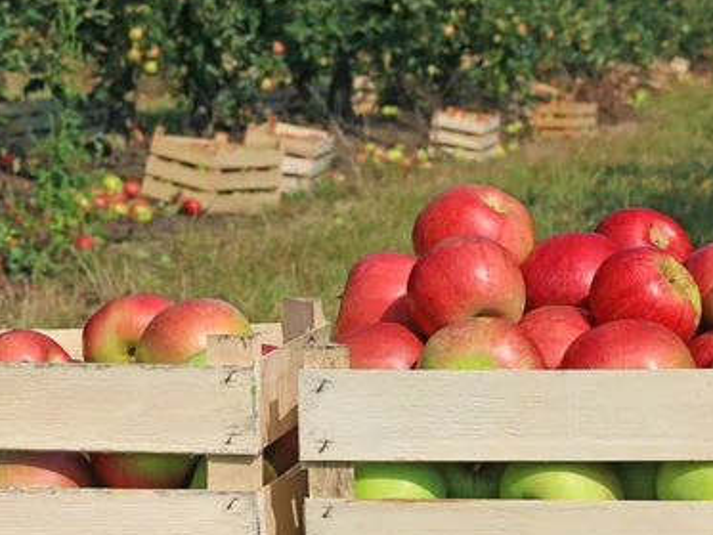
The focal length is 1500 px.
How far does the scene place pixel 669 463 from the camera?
226 cm

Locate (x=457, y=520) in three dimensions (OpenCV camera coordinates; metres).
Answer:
(0.15, 0.38, 2.22)

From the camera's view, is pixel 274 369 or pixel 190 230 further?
pixel 190 230

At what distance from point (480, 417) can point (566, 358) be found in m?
0.33

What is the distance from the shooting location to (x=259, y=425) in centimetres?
223

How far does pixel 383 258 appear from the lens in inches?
117

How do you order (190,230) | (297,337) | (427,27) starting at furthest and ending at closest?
1. (427,27)
2. (190,230)
3. (297,337)

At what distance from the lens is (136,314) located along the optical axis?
2765mm

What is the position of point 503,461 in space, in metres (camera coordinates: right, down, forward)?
(0.22, 0.29, 2.26)

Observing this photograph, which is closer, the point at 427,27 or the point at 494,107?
the point at 427,27

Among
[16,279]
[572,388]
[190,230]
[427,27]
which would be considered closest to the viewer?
[572,388]

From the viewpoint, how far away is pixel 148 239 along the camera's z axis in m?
8.10

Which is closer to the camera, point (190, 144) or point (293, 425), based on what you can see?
point (293, 425)

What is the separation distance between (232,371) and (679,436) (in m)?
0.67

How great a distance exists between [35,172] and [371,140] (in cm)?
552

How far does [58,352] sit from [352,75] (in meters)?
10.2

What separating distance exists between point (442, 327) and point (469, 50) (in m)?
11.4

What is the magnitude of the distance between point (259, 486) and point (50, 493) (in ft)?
1.06

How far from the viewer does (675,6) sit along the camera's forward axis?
24.0m

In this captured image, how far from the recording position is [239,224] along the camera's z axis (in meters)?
8.64

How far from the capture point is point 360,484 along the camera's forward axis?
2.29 m

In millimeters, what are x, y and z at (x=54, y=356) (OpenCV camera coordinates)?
(-554, 163, 2779)

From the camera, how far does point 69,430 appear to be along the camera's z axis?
231 cm
